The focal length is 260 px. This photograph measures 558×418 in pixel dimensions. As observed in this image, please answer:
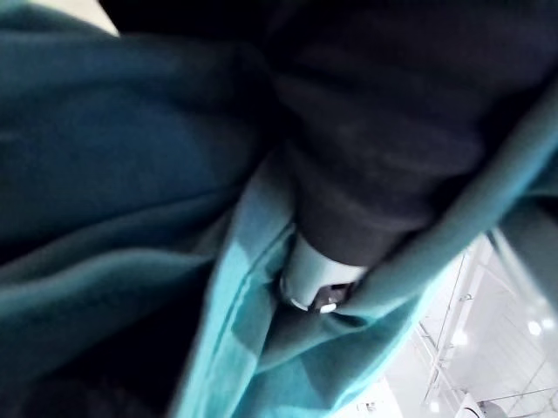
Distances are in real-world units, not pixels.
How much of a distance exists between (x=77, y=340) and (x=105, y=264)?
18 mm

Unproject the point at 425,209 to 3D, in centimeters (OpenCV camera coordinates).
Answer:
(3.2, -0.2, 6.1)

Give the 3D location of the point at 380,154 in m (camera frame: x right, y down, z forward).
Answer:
(0.021, -0.014, 0.057)

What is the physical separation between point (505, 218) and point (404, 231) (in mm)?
30

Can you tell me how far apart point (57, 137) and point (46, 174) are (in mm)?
10

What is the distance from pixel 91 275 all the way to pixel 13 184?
0.032 metres

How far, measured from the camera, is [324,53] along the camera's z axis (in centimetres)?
5.5

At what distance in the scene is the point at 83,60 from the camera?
0.068 m

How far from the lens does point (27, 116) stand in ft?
0.217

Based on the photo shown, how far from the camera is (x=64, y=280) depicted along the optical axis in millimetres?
59

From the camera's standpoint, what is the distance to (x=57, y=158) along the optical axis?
0.068m

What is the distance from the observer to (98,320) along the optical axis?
0.064 m

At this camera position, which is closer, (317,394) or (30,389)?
(30,389)

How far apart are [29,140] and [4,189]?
0.53 inches

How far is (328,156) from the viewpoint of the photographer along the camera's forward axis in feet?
0.206

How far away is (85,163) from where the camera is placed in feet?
0.227

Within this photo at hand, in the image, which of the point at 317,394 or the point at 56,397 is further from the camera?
the point at 317,394

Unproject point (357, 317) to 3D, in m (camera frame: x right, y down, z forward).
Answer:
(0.022, 0.031, 0.081)

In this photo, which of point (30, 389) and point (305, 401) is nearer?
point (30, 389)

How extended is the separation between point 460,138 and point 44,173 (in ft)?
0.323

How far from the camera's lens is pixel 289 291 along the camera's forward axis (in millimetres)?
78
